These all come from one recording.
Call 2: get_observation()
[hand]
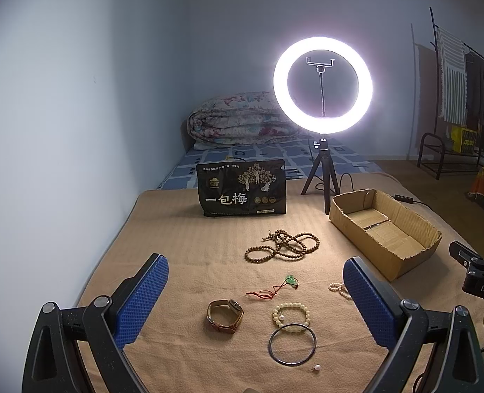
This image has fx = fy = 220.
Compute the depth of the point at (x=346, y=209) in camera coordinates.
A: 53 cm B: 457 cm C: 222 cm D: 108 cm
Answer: A
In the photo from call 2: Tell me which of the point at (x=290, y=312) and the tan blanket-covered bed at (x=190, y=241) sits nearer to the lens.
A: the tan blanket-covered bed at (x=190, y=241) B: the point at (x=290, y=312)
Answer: B
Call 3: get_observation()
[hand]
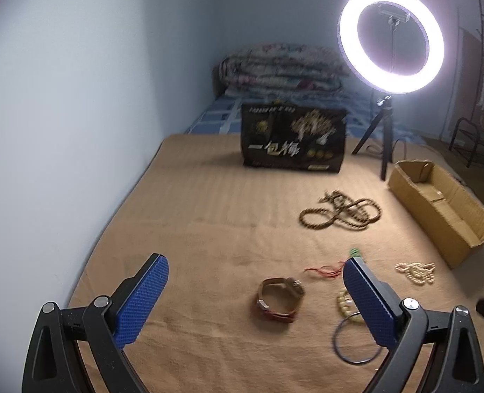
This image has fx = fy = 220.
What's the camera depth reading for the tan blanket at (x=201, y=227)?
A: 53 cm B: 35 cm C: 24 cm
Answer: B
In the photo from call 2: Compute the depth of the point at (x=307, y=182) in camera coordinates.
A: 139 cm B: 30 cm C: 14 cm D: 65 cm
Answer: D
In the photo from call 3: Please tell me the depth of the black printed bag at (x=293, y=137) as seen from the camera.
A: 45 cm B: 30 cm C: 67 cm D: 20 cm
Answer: A
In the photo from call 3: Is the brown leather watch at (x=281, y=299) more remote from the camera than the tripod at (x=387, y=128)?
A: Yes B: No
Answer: B
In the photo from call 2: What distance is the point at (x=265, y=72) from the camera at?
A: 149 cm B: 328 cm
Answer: A
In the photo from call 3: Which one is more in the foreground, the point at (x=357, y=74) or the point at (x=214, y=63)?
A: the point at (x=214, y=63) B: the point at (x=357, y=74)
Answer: B
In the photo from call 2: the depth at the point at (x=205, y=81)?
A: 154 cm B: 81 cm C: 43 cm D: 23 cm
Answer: A
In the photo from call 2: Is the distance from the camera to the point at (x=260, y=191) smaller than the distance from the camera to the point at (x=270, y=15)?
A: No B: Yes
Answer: B
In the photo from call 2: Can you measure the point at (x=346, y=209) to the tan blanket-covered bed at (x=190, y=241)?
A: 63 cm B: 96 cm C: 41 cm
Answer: C
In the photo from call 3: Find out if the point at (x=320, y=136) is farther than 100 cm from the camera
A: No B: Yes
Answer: A
